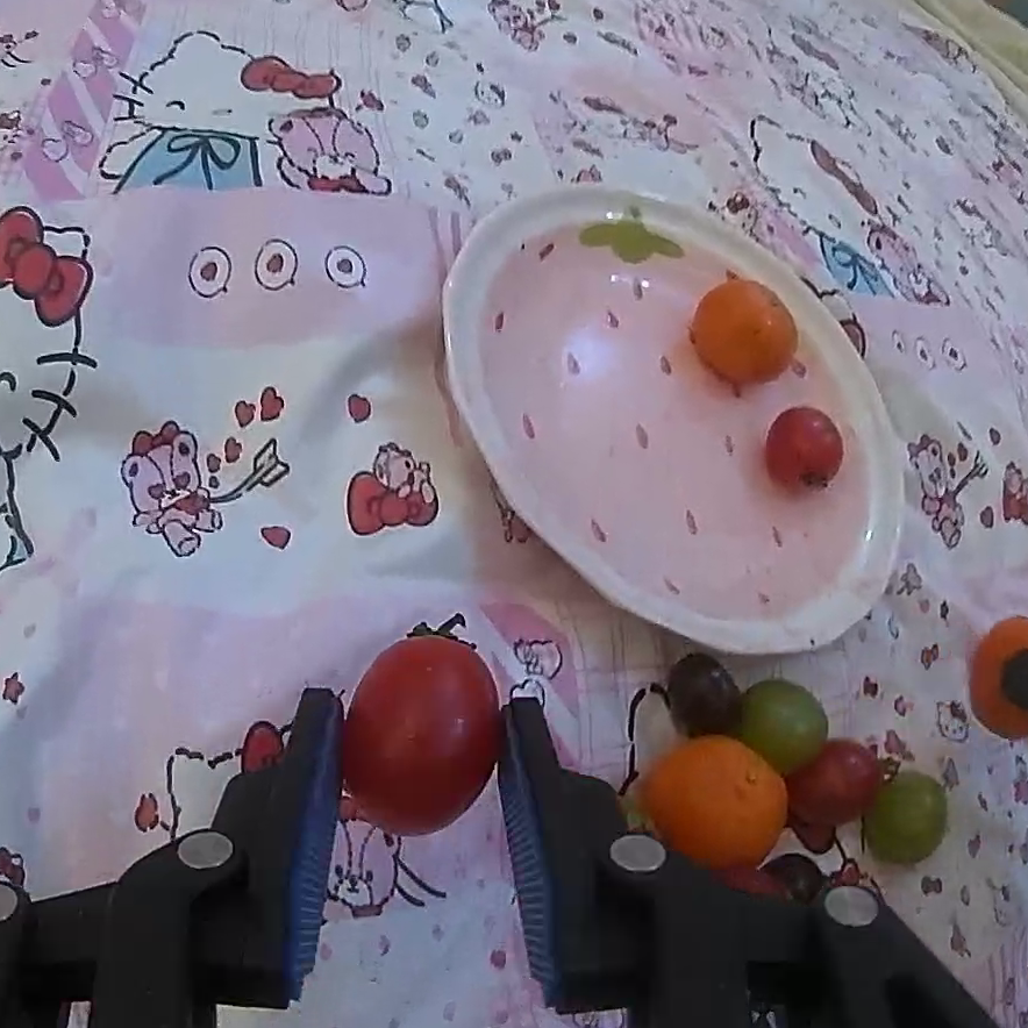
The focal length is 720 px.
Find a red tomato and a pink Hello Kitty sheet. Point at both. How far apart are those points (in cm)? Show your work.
Red tomato: at (422, 709), depth ≈ 11.3 cm
Pink Hello Kitty sheet: at (41, 436), depth ≈ 19.3 cm
Gap across the image ≈ 12.8 cm
Depth gap = 19.3 - 11.3 = 8.0 cm
Straight-line distance = √(gap across the image² + depth gap²) = √(12.8² + 8.0²) = 15.1 cm
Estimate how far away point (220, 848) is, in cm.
7.7
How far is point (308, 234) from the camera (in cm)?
22.7
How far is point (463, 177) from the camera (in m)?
0.266
